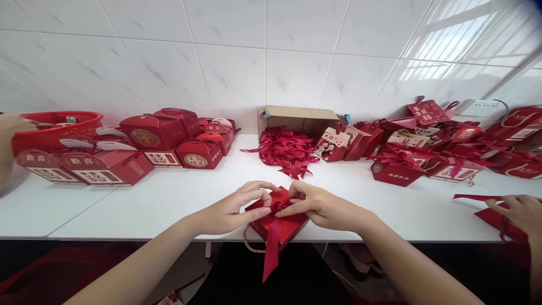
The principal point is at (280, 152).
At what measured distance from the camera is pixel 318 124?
0.706 metres

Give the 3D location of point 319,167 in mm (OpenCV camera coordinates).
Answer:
(145, 72, 495)

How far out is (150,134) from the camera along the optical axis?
0.344 meters

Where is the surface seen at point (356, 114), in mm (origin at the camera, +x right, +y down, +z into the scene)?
(385, -257, 675)

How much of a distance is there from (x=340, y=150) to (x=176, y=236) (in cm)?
50.8

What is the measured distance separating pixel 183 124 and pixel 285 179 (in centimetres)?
39.1

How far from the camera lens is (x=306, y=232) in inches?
10.52

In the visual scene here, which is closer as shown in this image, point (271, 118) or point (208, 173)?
point (208, 173)

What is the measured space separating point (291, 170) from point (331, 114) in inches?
14.27

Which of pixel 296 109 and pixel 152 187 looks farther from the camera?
pixel 296 109

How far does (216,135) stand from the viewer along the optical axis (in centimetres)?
46.6

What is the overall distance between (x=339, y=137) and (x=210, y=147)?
1.447 feet

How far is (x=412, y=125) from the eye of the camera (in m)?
0.564

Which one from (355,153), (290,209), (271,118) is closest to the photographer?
(290,209)

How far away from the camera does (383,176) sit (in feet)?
1.435

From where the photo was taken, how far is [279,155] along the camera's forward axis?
0.512m

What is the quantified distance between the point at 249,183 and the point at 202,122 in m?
0.532

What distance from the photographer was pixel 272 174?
1.445 feet

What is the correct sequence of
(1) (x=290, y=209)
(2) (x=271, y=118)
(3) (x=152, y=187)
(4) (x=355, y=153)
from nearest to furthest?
(1) (x=290, y=209)
(3) (x=152, y=187)
(4) (x=355, y=153)
(2) (x=271, y=118)

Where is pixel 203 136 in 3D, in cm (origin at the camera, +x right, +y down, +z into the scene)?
(-25.9, -7.4, 45.6)

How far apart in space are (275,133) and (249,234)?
487 millimetres

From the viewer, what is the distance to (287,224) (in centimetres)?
20.9

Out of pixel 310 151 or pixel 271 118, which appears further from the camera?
pixel 271 118
